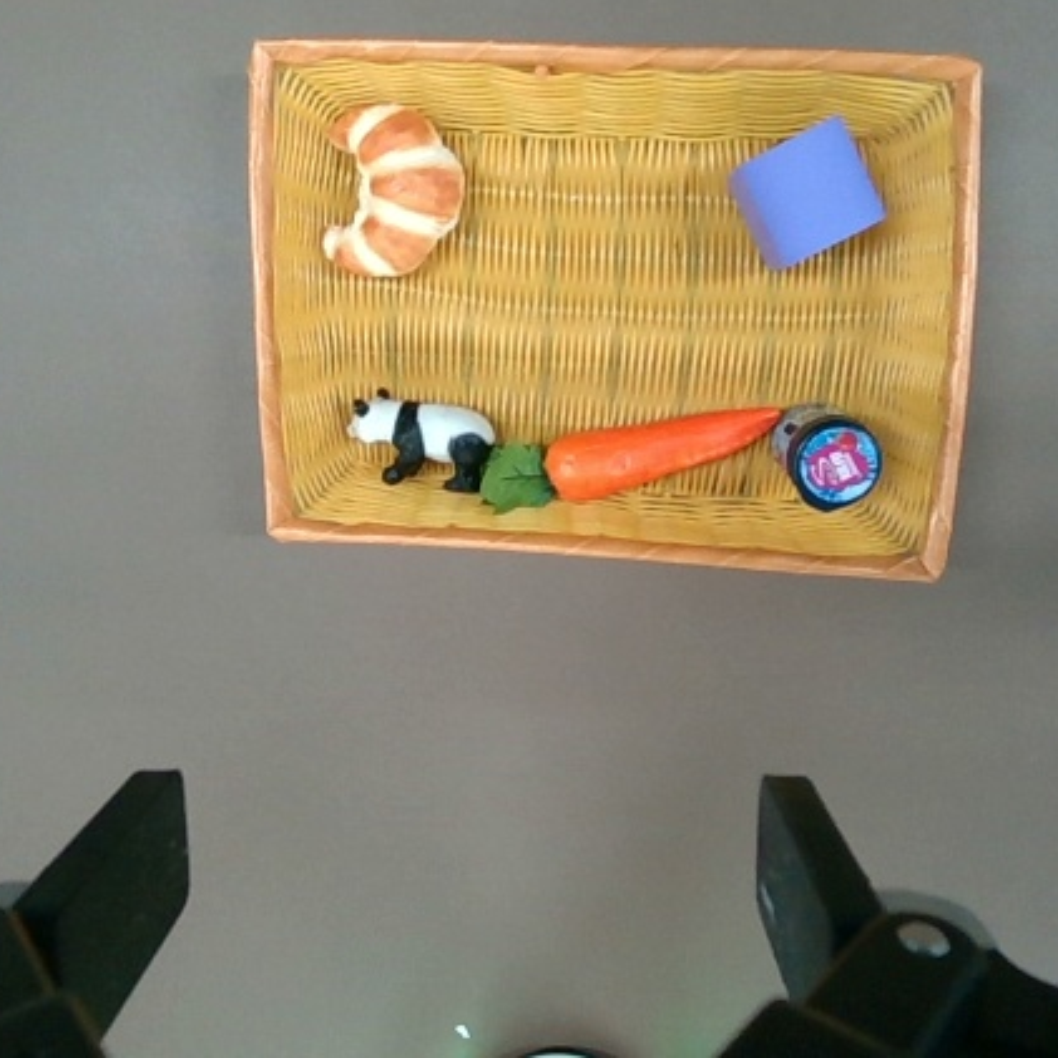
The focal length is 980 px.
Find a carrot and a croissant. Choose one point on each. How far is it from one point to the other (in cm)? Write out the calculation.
Carrot: pixel (589, 466), depth: about 58.9 cm
Croissant: pixel (410, 192), depth: about 55.3 cm
Offset across the image: about 18.7 cm
Depth offset = 58.9 - 55.3 = 3.6 cm
Straight-line distance = sqrt(offset across the image^2 + depth offset^2) = sqrt(18.7^2 + 3.6^2) = 19.0 cm
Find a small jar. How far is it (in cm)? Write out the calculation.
Pixel: (830, 453)
Opposite edges: (793, 473), (866, 429)
Apparent size = sqrt((866 - 793)^2 + (473 - 429)^2) = 85 px
True size: about 4.5 cm
Depth = focal length * true size / apparent size = 980 * 4.5 / 85 = 51.9 cm
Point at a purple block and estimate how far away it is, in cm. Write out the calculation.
Pixel: (807, 197)
Opposite edges: (749, 222), (864, 165)
Apparent size = sqrt((864 - 749)^2 + (222 - 165)^2) = 128 px
True size: about 6.6 cm
Depth = focal length * true size / apparent size = 980 * 6.6 / 128 = 50.5 cm
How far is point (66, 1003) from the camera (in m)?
0.086
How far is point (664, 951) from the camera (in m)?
0.668
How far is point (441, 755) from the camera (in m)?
0.660
